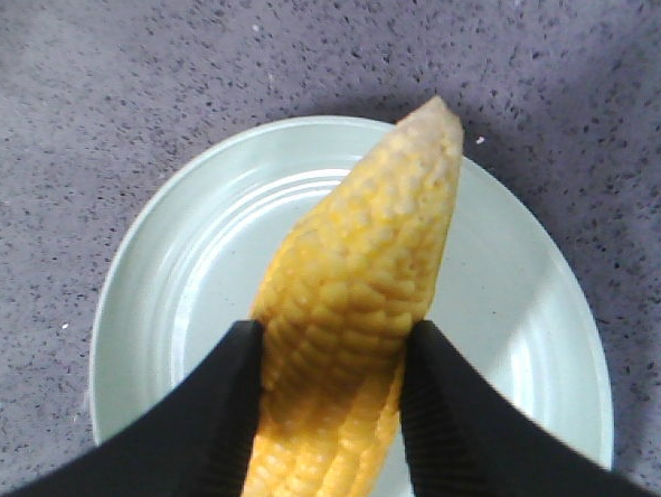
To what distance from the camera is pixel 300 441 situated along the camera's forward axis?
0.367ft

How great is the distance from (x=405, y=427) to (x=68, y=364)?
0.22 metres

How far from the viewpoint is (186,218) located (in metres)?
0.23

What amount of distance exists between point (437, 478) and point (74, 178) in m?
0.25

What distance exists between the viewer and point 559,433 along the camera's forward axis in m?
0.18

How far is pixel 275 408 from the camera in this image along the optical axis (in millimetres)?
111

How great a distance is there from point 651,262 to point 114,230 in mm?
225

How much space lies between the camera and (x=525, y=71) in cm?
19.9

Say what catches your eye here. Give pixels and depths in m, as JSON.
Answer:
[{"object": "corn", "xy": [358, 285], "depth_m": 0.102}]

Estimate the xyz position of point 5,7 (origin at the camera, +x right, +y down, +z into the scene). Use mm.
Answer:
(-181, -135, 307)

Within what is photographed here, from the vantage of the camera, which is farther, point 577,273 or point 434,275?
point 577,273

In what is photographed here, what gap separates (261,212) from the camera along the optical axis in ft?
0.74

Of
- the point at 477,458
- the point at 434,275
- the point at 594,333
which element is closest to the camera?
the point at 477,458

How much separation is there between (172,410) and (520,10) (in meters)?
0.19

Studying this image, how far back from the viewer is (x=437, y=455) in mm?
90

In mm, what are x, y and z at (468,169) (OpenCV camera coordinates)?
(45, -26, 180)

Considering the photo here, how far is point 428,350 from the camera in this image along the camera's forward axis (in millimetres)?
102

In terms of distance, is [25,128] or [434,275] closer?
[434,275]
